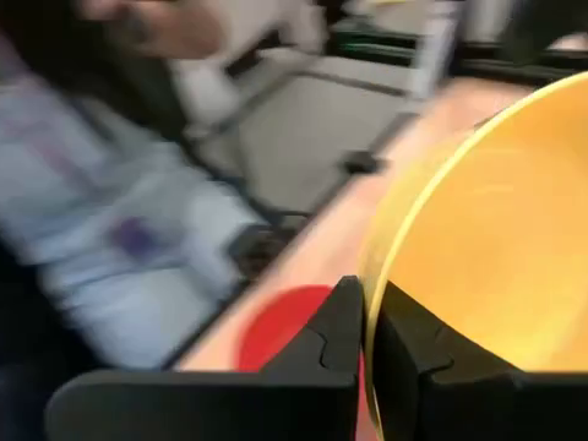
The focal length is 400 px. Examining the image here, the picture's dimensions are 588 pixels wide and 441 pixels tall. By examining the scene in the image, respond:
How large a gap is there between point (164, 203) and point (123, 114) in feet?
0.529

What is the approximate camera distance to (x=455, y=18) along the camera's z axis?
53.5 centimetres

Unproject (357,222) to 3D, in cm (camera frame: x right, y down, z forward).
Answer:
(7.3, 0.2, 45.4)

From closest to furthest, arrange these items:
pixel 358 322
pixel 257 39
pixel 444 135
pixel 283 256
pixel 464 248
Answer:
pixel 358 322 < pixel 464 248 < pixel 283 256 < pixel 444 135 < pixel 257 39

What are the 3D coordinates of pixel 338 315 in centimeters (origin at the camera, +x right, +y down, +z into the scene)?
(0.9, 1.9, 7.9)

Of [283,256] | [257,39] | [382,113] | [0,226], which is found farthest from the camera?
[257,39]

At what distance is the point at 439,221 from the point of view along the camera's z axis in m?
0.125

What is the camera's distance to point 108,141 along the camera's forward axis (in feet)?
2.072

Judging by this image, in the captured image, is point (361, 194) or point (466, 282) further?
point (361, 194)

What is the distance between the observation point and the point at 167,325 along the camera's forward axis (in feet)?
2.225

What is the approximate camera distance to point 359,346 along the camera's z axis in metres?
0.067

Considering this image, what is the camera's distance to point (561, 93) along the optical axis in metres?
0.094

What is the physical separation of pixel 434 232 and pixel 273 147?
1.952 m

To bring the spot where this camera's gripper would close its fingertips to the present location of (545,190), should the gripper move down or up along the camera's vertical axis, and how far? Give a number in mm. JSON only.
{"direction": "up", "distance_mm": 29}

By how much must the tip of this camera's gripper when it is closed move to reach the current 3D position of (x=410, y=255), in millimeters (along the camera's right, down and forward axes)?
(20, -8, 17)

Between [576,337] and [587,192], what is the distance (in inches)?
2.09

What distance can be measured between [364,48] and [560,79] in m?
0.331

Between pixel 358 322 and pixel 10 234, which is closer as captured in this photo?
pixel 358 322

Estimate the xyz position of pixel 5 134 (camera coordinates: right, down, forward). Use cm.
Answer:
(-39.7, -11.9, 56.8)

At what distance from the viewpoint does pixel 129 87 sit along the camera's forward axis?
0.660m

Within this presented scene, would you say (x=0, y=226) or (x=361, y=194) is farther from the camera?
(x=0, y=226)

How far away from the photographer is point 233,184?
932 mm

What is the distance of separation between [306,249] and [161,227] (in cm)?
36.4

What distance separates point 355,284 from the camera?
0.097 metres

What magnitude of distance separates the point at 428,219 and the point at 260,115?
7.410 feet

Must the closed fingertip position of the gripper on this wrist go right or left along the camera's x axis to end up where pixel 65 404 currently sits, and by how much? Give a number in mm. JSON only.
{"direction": "left", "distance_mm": 38}

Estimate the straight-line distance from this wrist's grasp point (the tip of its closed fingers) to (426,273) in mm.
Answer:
34
